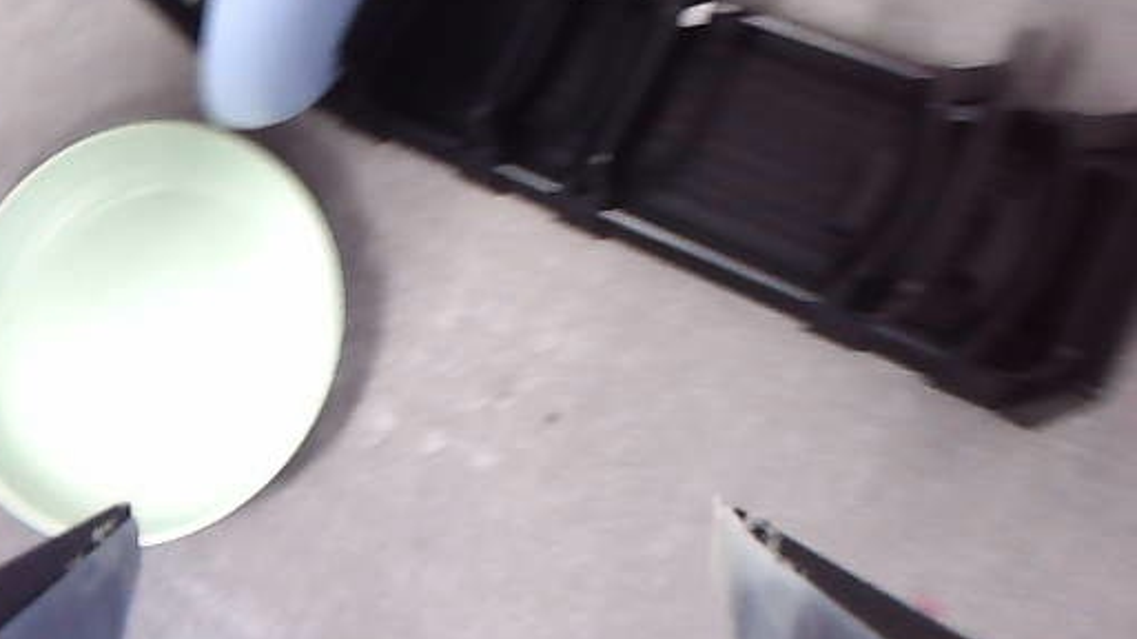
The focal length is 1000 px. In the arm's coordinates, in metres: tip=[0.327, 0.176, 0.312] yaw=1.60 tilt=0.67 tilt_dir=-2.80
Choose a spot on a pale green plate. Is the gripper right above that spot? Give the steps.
Pale green plate: pixel (145, 329)
Going straight down, the gripper lands at: (604, 586)
Offset right in the picture ≈ -0.217 m
Offset up in the picture ≈ 0.117 m
Picture right, in the arm's axes = (cos(yaw), sin(yaw)) = (cos(1.60), sin(1.60)) = (-0.029, 1.000)
Picture up, in the arm's axes = (-sin(yaw), cos(yaw)) = (-1.000, -0.029)
Move = offset right × picture right + offset up × picture up = -0.217 × (-0.029, 1.000) + 0.117 × (-1.000, -0.029) = (-0.111, -0.220) m
Target = tip + move = (0.327, 0.176) + (-0.111, -0.220) = (0.216, -0.044) m
Distance to move = √((-0.111)² + (-0.220)²) = 0.246 m
Lined up (within 0.02 m)? 0.246 ≥ 0.02, so no
